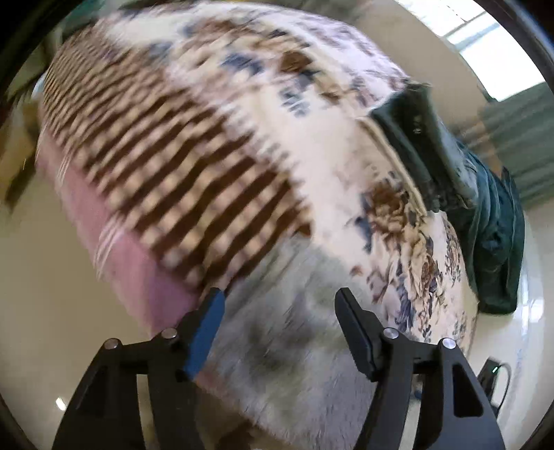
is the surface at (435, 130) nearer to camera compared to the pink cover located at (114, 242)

nope

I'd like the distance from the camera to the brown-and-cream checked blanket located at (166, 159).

22.9 cm or so.

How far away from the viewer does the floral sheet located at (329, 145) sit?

It's 37.3 cm away.

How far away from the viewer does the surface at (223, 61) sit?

I'd say 30.9 cm.

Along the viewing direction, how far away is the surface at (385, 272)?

Somewhere near 36.1 cm.

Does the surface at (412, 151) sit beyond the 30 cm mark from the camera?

yep

